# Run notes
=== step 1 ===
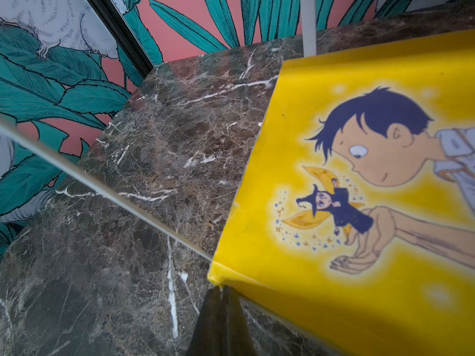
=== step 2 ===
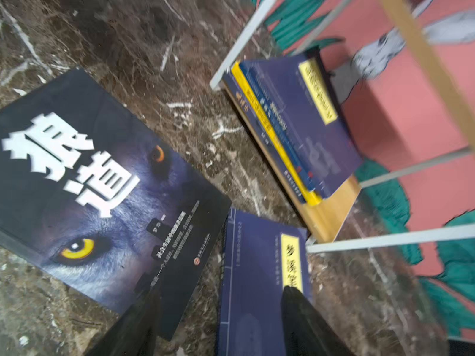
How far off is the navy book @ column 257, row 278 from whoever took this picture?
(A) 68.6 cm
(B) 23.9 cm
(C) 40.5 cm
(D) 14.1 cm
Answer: (B)
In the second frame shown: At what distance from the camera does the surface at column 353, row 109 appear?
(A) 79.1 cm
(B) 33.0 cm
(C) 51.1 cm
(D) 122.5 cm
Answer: (C)
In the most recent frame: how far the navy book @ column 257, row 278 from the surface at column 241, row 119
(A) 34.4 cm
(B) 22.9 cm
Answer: (B)
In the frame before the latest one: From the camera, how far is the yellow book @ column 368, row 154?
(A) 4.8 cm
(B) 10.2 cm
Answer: (B)
